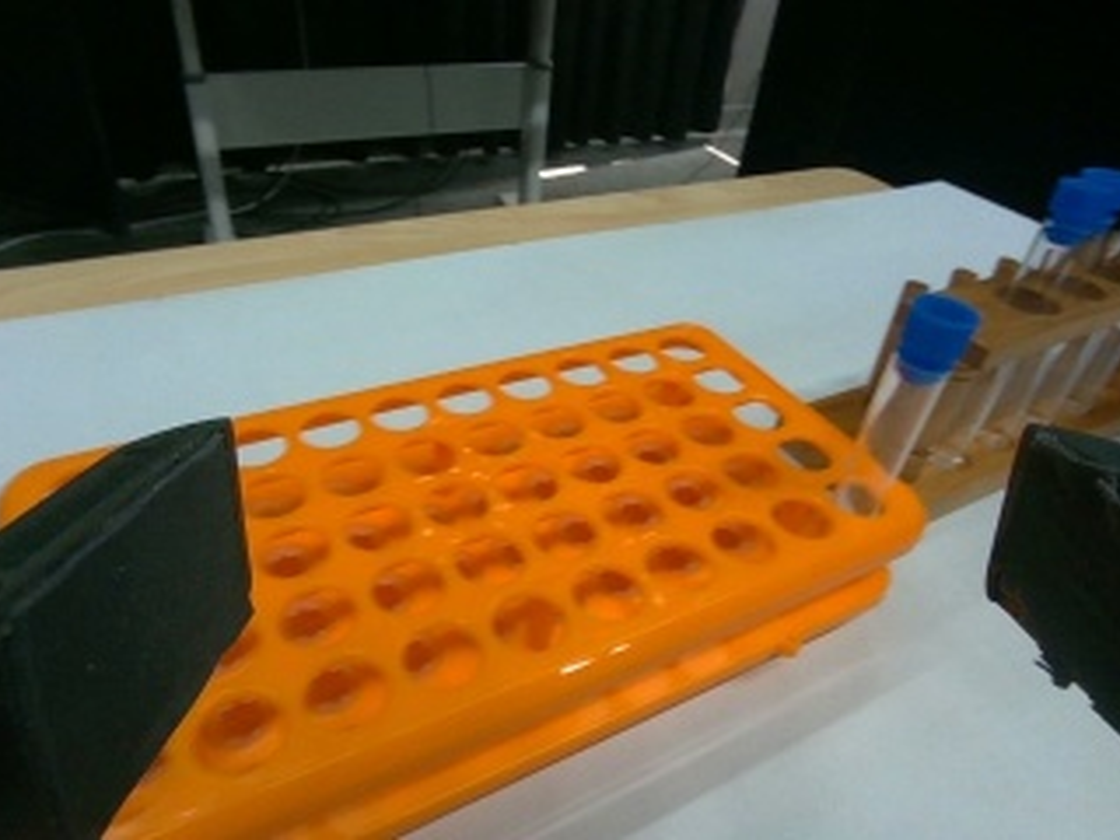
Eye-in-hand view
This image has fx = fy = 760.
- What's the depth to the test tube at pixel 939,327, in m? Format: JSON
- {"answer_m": 0.182}
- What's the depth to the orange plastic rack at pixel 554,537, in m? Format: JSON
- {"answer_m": 0.211}
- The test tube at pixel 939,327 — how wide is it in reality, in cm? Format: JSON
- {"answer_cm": 1.4}
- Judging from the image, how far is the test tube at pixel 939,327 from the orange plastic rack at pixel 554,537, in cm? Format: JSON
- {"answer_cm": 11.1}
